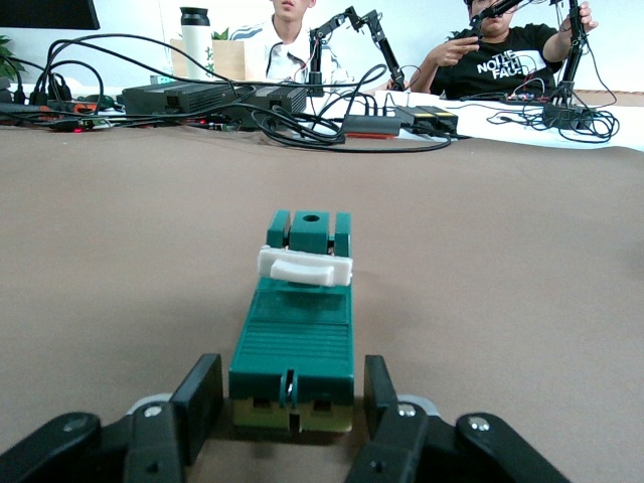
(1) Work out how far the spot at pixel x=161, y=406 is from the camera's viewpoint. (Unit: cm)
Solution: Around 11.4 centimeters.
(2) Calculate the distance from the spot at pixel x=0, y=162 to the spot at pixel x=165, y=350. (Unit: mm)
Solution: Around 420 millimeters.
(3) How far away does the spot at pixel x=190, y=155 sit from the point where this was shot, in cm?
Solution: Around 48.8 centimeters.
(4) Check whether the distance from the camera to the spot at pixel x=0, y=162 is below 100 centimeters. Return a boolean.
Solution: True
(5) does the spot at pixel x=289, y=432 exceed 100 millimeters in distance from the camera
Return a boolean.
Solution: True
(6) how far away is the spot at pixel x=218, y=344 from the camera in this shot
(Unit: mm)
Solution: Around 184 millimeters.
